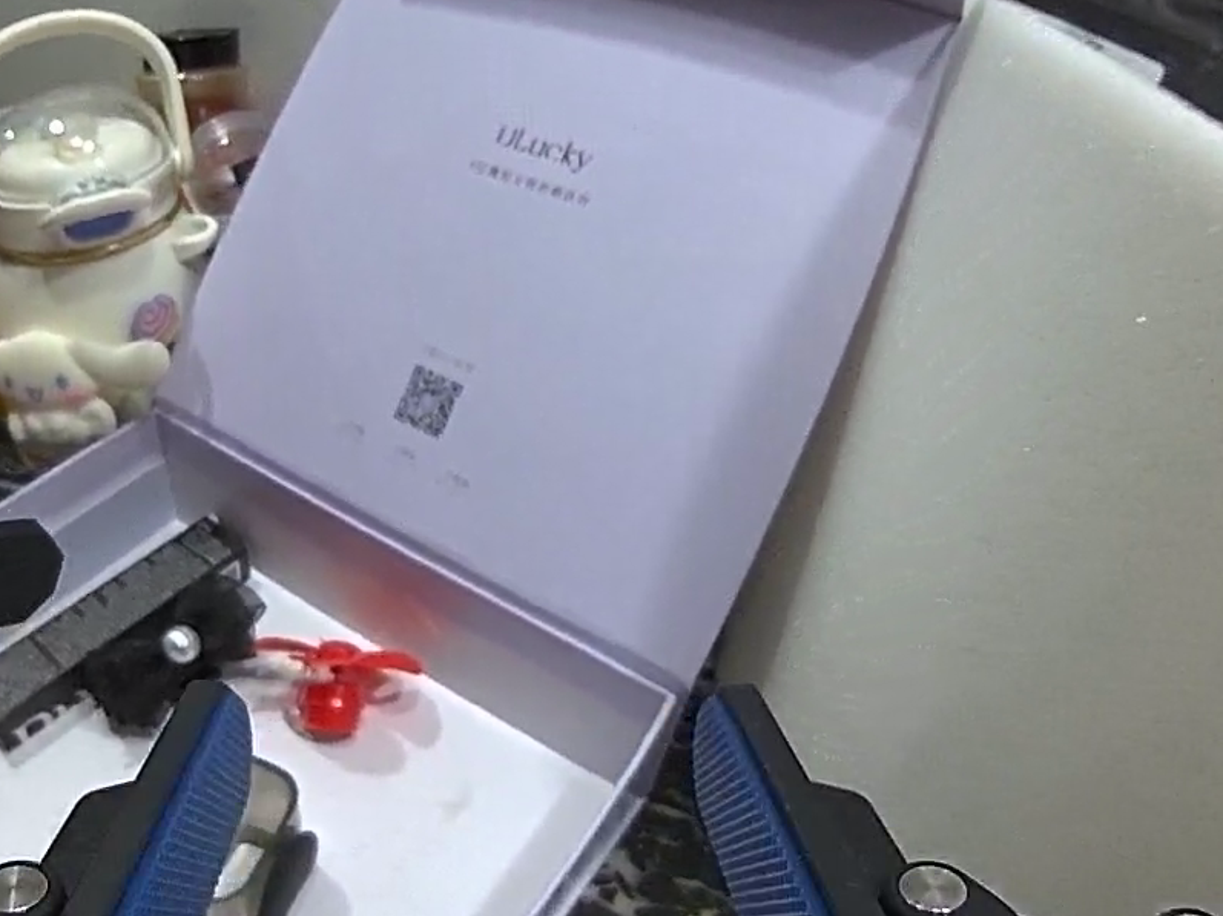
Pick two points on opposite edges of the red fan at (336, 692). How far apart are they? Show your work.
Real span ≈ 3.3 cm
Edge pixels: (334, 742), (339, 641)
Span in the image = √((339 - 334)² + (742 - 641)²) = 101 px
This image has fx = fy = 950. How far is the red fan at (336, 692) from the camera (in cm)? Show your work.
Distance = focal length · real span / span in the image = 950 · 3.3 / 101 = 31.0 cm
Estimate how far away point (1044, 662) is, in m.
0.17
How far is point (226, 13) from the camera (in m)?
0.52
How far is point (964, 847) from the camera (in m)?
0.19
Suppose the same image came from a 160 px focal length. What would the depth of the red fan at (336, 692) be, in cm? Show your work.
Distance = focal length · real span / span in the image = 160 · 3.3 / 101 = 5.2 cm
